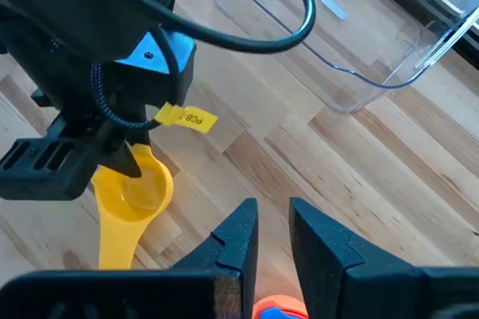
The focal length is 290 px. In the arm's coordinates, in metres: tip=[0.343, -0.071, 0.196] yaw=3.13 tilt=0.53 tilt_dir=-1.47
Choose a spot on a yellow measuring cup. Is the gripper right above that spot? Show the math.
Yellow measuring cup: pixel (133, 198)
Going straight down, the gripper lands at: (270, 208)
Error right in the picture ≈ -0.149 m
Error up in the picture ≈ 0.009 m
Picture right, in the arm's axes = (cos(yaw), sin(yaw)) = (cos(3.13), sin(3.13)) = (-1.000, 0.012)
Picture up, in the arm's axes = (-sin(yaw), cos(yaw)) = (-0.012, -1.000)
Move = error right * picture right + error up * picture up = -0.149 * (-1.000, 0.012) + 0.009 * (-0.012, -1.000) = (0.149, -0.011) m
New position = tip + move = (0.343, -0.071) + (0.149, -0.011) = (0.492, -0.082) m
Length of the move = sqrt(0.149^2 + (-0.011)^2) = 0.149 m
Lined up (within 0.02 m)? 0.149 >= 0.02, so no
